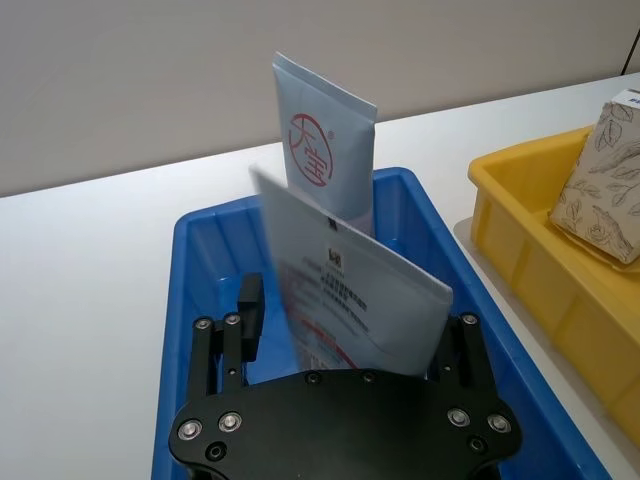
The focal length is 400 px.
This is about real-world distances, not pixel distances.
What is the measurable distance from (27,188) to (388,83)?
421 mm

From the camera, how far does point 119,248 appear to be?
0.371 metres

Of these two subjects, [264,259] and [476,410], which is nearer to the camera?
[476,410]

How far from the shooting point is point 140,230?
385mm

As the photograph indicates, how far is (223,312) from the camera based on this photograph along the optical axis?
0.314 metres

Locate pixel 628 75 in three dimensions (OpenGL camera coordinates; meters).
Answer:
(0.411, 0.220, -0.517)

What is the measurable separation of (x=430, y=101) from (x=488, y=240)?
243 millimetres

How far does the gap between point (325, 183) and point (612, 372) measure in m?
0.190

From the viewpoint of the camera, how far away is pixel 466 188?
389mm

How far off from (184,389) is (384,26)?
1.261ft

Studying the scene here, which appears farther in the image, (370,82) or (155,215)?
(370,82)

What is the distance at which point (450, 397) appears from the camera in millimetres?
114

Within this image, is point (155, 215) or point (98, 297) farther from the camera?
point (155, 215)

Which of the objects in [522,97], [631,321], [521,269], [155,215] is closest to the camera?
[631,321]

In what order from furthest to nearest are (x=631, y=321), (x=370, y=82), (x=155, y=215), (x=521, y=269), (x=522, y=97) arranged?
(x=522, y=97), (x=370, y=82), (x=155, y=215), (x=521, y=269), (x=631, y=321)

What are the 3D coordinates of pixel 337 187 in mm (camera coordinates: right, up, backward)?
(9, 26, -194)

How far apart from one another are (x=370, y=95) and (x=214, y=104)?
17.7cm

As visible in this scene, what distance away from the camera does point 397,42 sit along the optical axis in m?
0.419

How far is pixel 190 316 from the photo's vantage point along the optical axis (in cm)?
25.0

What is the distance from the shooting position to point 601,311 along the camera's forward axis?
0.664ft

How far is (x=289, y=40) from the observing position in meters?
0.390

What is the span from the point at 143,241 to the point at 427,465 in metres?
0.344

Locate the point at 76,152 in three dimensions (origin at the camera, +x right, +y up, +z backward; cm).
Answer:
(-25.7, 9.4, -41.4)
